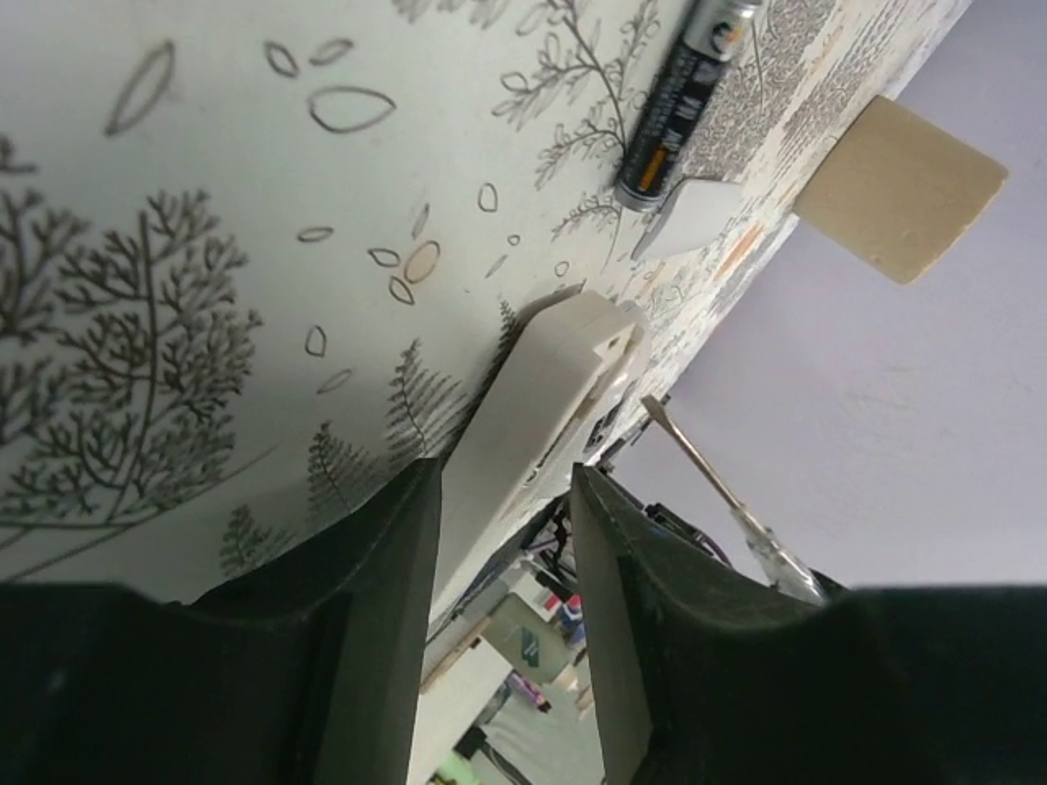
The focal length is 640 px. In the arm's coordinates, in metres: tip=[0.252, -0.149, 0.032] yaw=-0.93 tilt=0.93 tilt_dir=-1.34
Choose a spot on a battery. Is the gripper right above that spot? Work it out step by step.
Battery: at (707, 44)
Spot straight below the gripper: (445, 428)
Gap right in the image: about 0.069 m
Gap up in the image: about 0.064 m
Image right, in the arm's axes = (cos(yaw), sin(yaw)) = (cos(-0.93), sin(-0.93)) = (0.598, -0.802)
Image up, in the arm's axes = (-sin(yaw), cos(yaw)) = (0.802, 0.598)
Move = gap right * image right + gap up * image up = 0.069 * (0.598, -0.802) + 0.064 * (0.802, 0.598) = (0.093, -0.017) m
New position = tip + move = (0.252, -0.149) + (0.093, -0.017) = (0.345, -0.166) m
Distance to move = sqrt(0.093^2 + (-0.017)^2) = 0.095 m
Lined up (within 0.02 m)? 0.095 >= 0.02, so no
